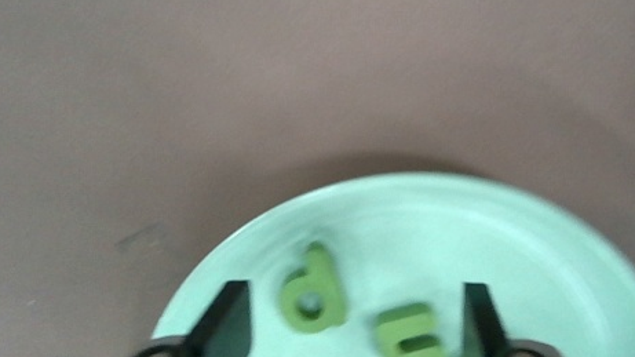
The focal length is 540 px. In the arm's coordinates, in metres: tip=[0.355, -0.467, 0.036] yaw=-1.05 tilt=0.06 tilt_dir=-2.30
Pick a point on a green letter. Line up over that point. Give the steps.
Green letter: at (311, 297)
Where the gripper would land: (358, 280)
Error right in the image ~ -0.018 m
Error up in the image ~ -0.006 m
Image right, in the arm's axes = (cos(yaw), sin(yaw)) = (cos(-1.05), sin(-1.05)) = (0.498, -0.867)
Image up, in the arm's axes = (-sin(yaw), cos(yaw)) = (0.867, 0.498)
Move = error right * image right + error up * image up = -0.018 * (0.498, -0.867) + (-0.006) * (0.867, 0.498) = (-0.014, 0.013) m
Target = tip + move = (0.355, -0.467) + (-0.014, 0.013) = (0.341, -0.454) m
Distance to move = sqrt((-0.014)**2 + 0.013**2) = 0.019 m
Lined up before the move (within 0.02 m)? 0.019 < 0.02, so yes
